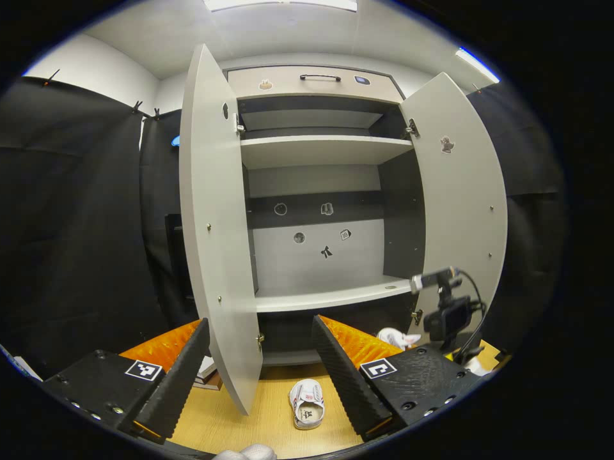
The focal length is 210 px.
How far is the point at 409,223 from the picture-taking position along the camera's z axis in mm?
563

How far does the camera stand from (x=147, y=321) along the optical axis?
2.161 feet

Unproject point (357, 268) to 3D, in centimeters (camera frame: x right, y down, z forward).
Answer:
(19.7, 16.0, 74.8)

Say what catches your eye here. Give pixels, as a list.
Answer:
- wooden floor [241,422]

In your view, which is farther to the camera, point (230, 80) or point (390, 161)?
point (390, 161)

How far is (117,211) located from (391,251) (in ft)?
3.671

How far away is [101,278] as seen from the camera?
47.5cm

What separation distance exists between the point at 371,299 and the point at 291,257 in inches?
13.35

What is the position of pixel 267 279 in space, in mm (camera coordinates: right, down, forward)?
(-140, 205, 710)

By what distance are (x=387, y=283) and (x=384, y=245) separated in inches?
7.88

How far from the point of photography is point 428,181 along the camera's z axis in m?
0.439

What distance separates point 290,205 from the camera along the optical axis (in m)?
0.699

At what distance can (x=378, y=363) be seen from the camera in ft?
0.243

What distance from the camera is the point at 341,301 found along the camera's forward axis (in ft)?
1.505

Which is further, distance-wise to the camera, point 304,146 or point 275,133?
point 275,133

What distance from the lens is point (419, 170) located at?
477 millimetres

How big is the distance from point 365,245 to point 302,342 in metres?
0.452
